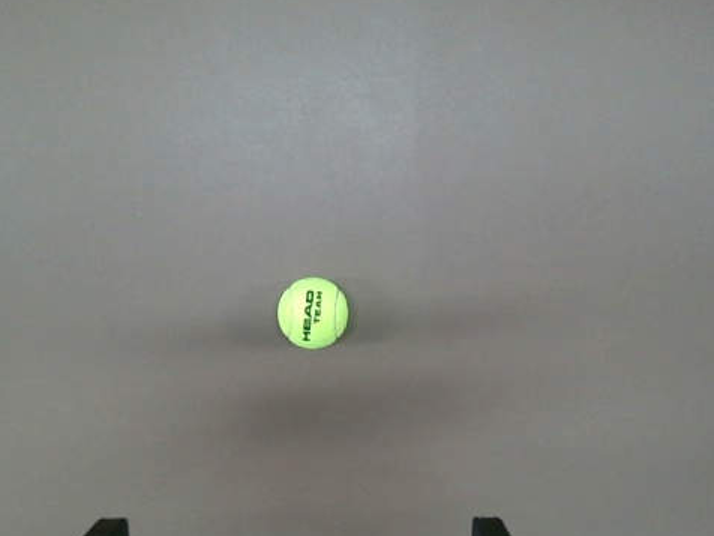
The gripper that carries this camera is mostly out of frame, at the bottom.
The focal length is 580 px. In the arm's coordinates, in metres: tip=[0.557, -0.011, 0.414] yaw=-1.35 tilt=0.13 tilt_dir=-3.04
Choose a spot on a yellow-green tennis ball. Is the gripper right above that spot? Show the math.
Yellow-green tennis ball: at (312, 307)
Going straight down, the gripper lands at: (334, 289)
Gap right in the picture ≈ -0.019 m
Gap up in the picture ≈ -0.013 m
Picture right, in the arm's axes = (cos(yaw), sin(yaw)) = (cos(-1.35), sin(-1.35)) = (0.219, -0.976)
Picture up, in the arm's axes = (-sin(yaw), cos(yaw)) = (0.976, 0.219)
Move = gap right * picture right + gap up * picture up = -0.019 * (0.219, -0.976) + (-0.013) * (0.976, 0.219) = (-0.017, 0.016) m
Goal = tip + move = (0.557, -0.011) + (-0.017, 0.016) = (0.540, 0.005) m
Distance to move = sqrt((-0.017)^2 + 0.016^2) = 0.023 m
Lined up (within 0.02 m)? 0.023 >= 0.02, so no
